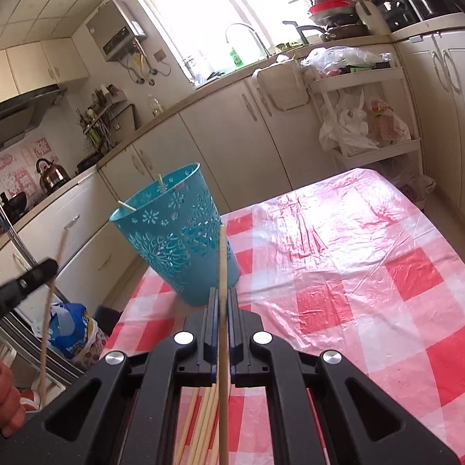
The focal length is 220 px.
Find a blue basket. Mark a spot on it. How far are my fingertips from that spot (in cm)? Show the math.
Where the fingertips would meet: pixel (225, 301), depth: about 12.9 cm
Blue basket: pixel (172, 228), depth: about 22.4 cm
Forward = object depth - fingertip depth = 22.4 - 12.9 = 9.5 cm
Right of the fingertips: about -5.3 cm
Down from the fingertips: about -4.9 cm
Distance = sqrt(forward^2 + right^2 + down^2) = sqrt(9.5^2 + (-5.3)^2 + (-4.9)^2) = 11.9 cm
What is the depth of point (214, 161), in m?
1.097
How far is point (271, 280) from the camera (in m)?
0.273
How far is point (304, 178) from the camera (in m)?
1.007
